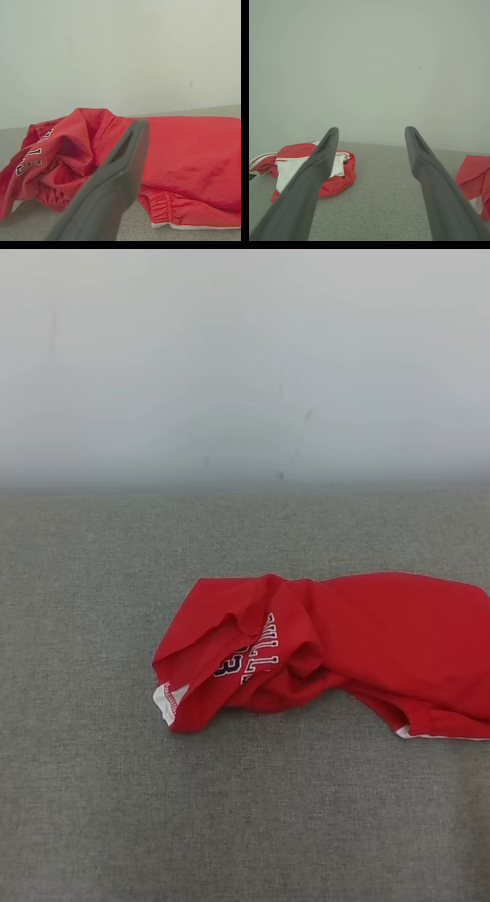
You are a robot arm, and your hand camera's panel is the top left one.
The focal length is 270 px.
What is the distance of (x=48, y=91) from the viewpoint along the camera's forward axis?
78.3cm

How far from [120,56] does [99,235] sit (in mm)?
615

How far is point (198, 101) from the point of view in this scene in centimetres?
63.1

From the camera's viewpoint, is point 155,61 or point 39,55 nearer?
point 155,61

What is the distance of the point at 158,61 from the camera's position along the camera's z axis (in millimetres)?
628

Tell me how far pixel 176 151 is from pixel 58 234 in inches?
7.99

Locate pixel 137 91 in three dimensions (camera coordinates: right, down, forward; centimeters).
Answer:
(4.2, -7.1, 68.3)

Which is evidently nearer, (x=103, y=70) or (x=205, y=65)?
(x=205, y=65)

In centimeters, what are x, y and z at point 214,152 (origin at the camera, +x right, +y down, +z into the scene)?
(8.4, 3.0, 24.0)

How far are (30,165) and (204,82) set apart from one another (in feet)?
1.404

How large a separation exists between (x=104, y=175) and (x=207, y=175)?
0.537ft

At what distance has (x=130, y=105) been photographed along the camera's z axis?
70.7cm

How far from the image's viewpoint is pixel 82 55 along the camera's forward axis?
69.9cm

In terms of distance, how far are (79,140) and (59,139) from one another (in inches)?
0.68

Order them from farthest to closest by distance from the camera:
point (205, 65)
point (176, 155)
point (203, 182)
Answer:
point (205, 65), point (176, 155), point (203, 182)

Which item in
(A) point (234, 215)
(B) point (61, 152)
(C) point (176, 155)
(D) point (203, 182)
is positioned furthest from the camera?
(B) point (61, 152)

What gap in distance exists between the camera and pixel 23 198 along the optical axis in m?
0.310

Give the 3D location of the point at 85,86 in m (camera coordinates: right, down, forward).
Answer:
(-0.081, -0.083, 0.734)

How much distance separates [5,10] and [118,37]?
27.5 centimetres

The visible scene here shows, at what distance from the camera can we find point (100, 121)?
322mm

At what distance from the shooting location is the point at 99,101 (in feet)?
2.408

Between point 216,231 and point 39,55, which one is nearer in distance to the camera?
point 216,231

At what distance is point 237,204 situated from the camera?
0.686 feet
